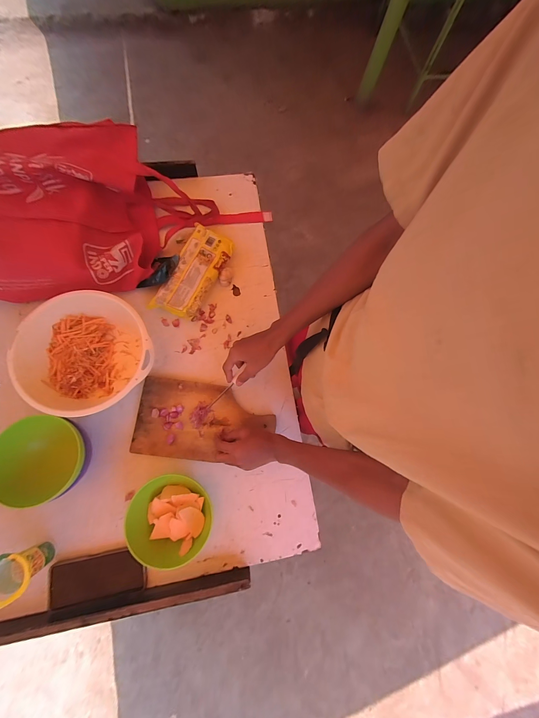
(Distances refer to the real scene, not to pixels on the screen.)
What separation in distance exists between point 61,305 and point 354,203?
67.45 inches

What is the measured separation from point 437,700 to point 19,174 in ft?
7.445

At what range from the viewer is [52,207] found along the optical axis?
55.1 cm

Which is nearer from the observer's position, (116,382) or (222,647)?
(116,382)

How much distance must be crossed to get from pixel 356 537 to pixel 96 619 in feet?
3.822

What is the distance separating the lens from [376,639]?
1.181 m

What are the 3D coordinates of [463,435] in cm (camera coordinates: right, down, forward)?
(15.6, 6.1, 21.8)

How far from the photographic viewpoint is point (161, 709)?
1064 millimetres

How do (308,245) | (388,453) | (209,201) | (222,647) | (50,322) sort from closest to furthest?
(388,453)
(50,322)
(209,201)
(222,647)
(308,245)

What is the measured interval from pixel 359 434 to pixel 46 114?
239.1 cm

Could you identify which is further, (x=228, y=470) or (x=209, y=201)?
(x=209, y=201)

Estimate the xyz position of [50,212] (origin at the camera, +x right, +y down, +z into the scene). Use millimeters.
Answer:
(-438, -294, 546)

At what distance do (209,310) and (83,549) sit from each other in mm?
546

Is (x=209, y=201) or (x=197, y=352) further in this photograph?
(x=209, y=201)

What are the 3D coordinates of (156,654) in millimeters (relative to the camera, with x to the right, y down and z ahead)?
(-457, 1197, 1104)

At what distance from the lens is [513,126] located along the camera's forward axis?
168mm

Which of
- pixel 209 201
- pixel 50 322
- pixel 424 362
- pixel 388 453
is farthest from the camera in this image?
pixel 209 201

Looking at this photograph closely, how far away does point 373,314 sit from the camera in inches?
12.64

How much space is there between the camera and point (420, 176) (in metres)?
0.271

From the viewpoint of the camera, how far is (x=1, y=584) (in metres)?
0.434

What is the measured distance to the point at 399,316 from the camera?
286mm

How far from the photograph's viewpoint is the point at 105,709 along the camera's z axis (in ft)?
3.455

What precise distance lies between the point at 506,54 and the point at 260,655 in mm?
1736
